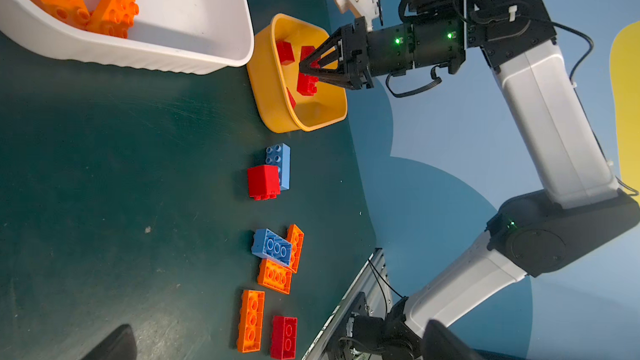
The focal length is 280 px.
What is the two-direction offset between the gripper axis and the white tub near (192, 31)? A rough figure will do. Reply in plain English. Just 11 cm left and 6 cm up.
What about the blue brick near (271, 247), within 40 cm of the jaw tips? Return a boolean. true
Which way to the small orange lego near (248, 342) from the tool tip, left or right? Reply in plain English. Hmm, left.
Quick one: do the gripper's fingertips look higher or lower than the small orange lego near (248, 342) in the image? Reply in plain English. In the image, the gripper's fingertips appear higher than the small orange lego near (248, 342).
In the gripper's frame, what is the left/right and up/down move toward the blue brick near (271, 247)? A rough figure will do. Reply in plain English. Move the gripper 1 cm left and 18 cm down.
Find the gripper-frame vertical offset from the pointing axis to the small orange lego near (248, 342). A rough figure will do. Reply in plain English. Roughly 25 cm down.
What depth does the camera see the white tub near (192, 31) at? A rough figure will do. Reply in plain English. Roughly 35 cm.
